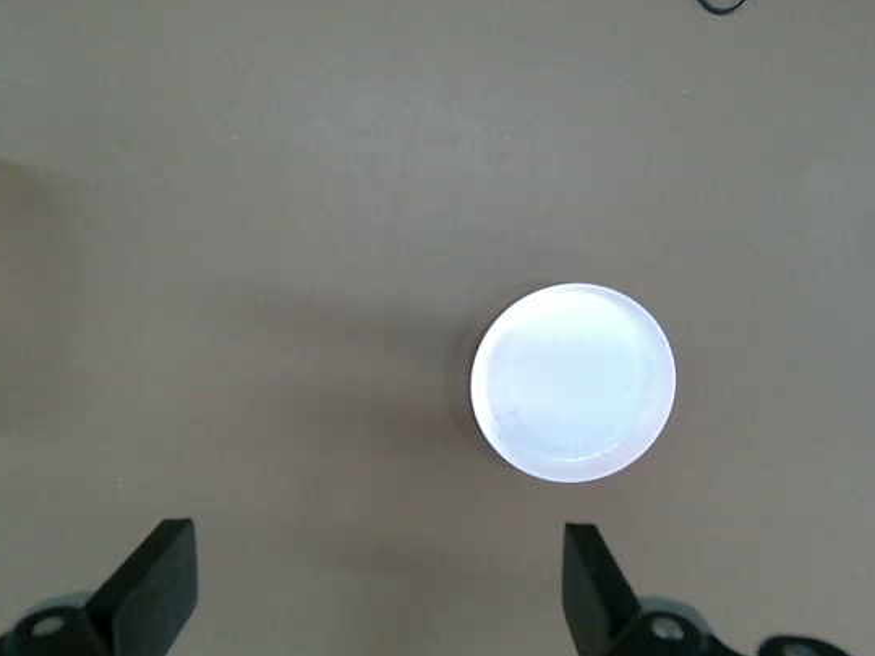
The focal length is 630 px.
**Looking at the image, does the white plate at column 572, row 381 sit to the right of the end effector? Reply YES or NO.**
YES

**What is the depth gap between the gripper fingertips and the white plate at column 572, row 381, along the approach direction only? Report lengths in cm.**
41.0

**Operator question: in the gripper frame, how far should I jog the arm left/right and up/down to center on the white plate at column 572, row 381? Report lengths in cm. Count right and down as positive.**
[14.9, 5.4]

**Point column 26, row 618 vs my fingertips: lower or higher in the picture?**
lower

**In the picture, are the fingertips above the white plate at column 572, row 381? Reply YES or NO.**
NO

